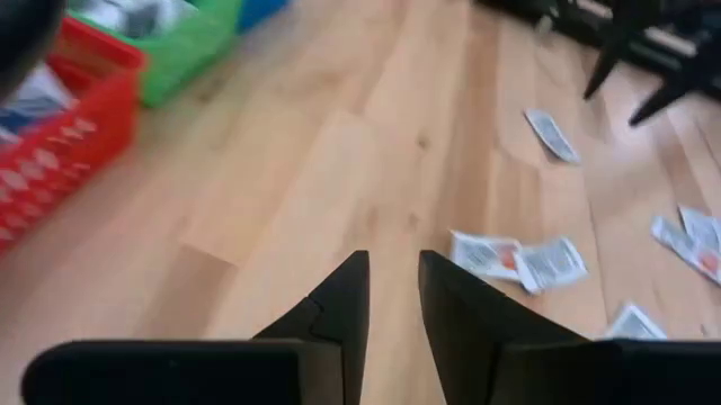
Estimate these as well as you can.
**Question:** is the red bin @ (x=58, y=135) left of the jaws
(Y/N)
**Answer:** Y

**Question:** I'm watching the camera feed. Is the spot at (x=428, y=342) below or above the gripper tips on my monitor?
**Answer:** below

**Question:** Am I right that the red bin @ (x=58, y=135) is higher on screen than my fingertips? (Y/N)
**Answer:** Y

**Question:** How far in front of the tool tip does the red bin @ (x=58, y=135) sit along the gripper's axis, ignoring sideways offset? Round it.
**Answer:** 5 cm

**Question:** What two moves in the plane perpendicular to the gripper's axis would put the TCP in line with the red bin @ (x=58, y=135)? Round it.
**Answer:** left: 14 cm, up: 3 cm

